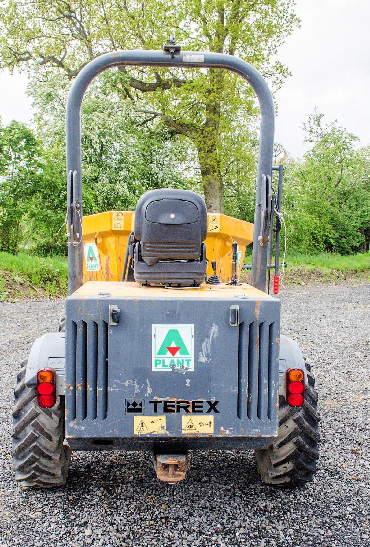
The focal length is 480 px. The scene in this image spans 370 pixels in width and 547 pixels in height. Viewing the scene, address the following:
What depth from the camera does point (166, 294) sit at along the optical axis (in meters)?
2.59

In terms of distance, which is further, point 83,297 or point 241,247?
point 241,247

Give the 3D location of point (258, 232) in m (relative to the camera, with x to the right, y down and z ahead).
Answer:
(0.49, -0.27, 3.19)

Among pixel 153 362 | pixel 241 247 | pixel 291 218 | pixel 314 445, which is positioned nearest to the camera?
pixel 153 362

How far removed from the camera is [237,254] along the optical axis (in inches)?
193

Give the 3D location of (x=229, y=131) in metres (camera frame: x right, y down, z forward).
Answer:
(1.55, -4.89, 16.63)

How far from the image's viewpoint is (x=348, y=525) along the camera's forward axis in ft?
9.25

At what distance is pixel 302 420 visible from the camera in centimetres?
291

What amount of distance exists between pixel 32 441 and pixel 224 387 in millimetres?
1214

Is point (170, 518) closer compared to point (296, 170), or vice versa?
point (170, 518)

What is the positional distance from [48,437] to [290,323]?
755 cm

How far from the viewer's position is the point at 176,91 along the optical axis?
16.2 meters

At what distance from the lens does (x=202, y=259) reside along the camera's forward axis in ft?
9.58

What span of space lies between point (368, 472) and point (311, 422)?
95 cm

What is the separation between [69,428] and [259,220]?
172 centimetres

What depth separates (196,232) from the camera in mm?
2763

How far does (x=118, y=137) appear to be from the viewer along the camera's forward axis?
629 inches

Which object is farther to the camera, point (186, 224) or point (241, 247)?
point (241, 247)

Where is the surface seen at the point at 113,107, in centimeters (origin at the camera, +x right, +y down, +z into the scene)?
(-252, -586, 1702)

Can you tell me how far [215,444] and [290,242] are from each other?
21419 millimetres

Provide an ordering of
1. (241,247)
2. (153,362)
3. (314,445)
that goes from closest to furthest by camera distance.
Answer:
1. (153,362)
2. (314,445)
3. (241,247)

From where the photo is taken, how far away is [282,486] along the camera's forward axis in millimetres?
3168

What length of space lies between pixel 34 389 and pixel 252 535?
1506 millimetres
